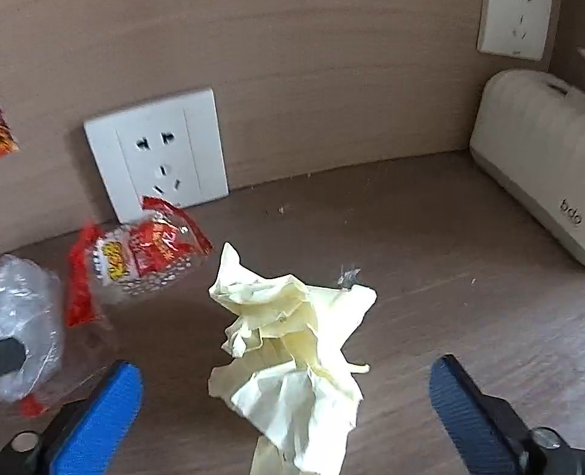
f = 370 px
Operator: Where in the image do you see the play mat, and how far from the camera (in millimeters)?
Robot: No play mat in this image
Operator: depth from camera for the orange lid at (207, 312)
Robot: Not in this picture
Operator: Can you see the tabletop?
Robot: Yes
Operator: Guess how far the crumpled yellow paper is from the lens.
Robot: Roughly 120mm
